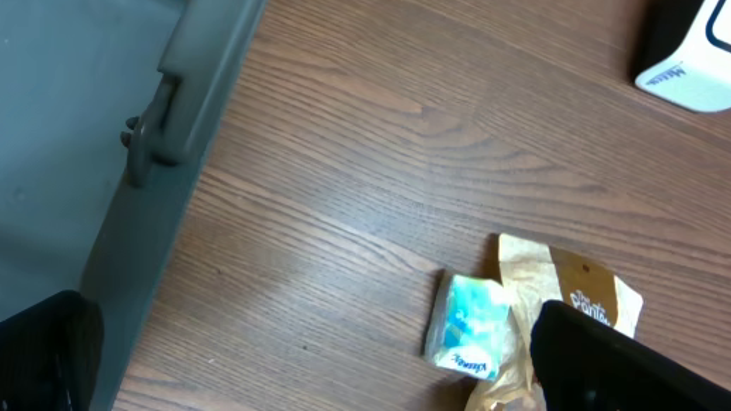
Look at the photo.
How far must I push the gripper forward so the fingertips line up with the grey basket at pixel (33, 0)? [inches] Roughly 11.6 in.
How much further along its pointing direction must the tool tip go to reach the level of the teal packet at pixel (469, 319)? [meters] Around 0.191 m to go.
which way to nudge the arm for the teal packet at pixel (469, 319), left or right Right.
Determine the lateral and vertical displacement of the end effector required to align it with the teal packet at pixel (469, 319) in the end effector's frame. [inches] Shift 4.8 in to the right and 7.7 in down.
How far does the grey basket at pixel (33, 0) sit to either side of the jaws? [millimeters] About 214 mm to the left, I think.
